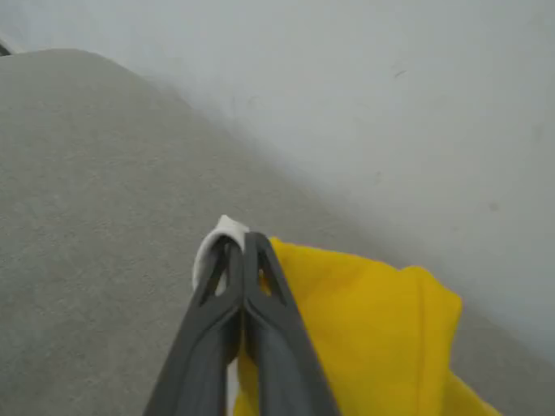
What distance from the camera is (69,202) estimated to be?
339 millimetres

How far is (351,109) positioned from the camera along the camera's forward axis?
0.481 metres

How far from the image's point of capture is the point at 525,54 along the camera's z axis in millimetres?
351

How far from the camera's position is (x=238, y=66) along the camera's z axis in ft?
1.856

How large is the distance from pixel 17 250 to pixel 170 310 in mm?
129

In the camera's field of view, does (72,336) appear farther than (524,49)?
No

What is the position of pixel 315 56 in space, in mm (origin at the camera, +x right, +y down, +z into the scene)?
(43, -182, 482)

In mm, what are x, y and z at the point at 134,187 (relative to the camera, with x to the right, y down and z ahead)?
(-137, -19, 373)

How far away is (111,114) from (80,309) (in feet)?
0.923

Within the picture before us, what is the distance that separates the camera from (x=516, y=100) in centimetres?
37.2

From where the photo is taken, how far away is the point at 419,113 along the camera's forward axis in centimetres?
43.4

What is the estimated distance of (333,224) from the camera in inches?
16.40

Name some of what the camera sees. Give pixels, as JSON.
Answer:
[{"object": "garment", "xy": [367, 324]}]

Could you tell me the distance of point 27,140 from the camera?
392mm

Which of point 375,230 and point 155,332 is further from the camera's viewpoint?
point 375,230

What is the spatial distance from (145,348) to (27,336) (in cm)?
7.6

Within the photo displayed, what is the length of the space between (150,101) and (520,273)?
477 mm

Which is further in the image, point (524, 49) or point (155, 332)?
point (524, 49)
